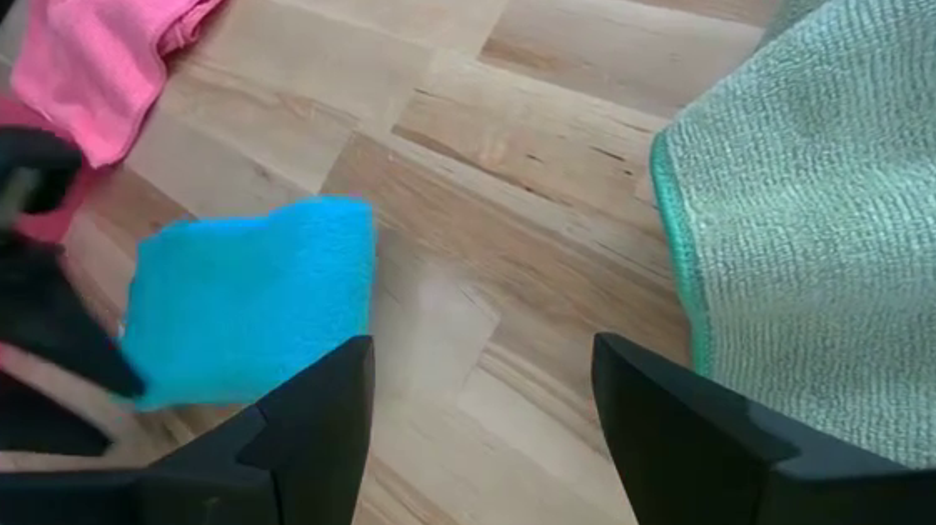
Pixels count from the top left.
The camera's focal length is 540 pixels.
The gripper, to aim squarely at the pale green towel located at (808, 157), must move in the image up.
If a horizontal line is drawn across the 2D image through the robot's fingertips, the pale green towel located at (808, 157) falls above it.
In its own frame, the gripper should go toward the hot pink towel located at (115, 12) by 23 cm left and 9 cm up.
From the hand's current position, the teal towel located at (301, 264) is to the left.
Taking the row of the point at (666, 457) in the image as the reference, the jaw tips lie above it.
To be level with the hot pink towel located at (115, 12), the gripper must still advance 30 cm.
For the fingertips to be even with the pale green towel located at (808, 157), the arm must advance 5 cm.
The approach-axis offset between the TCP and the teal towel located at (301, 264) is 8 cm.
